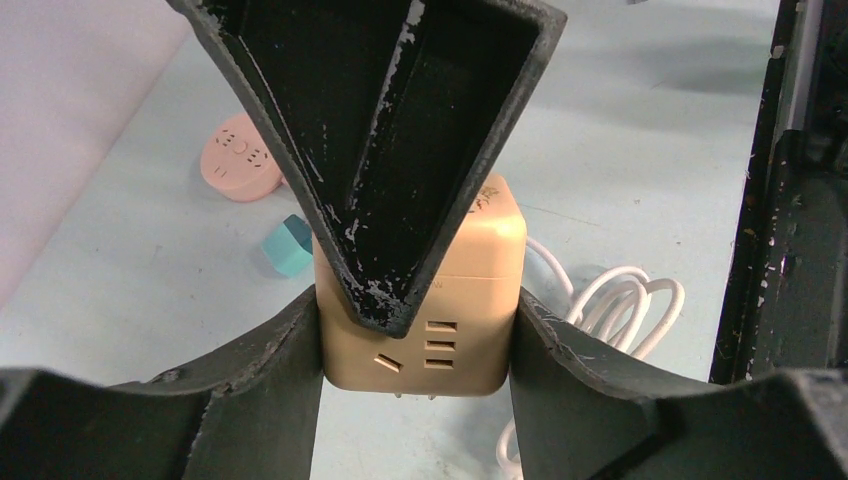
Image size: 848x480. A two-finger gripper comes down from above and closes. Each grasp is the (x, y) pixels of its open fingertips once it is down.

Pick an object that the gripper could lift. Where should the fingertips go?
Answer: [[583, 272], [611, 300]]

